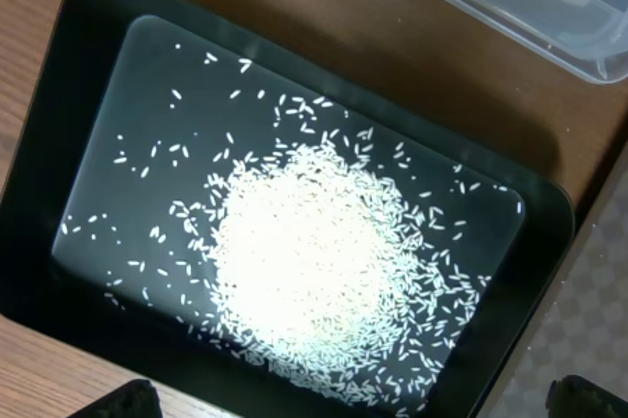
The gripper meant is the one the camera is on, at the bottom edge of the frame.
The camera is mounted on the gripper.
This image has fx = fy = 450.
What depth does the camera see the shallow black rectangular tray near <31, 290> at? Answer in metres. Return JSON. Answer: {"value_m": 0.258}
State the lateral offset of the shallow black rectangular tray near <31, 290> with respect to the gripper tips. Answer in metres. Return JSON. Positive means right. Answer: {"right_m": -0.185}
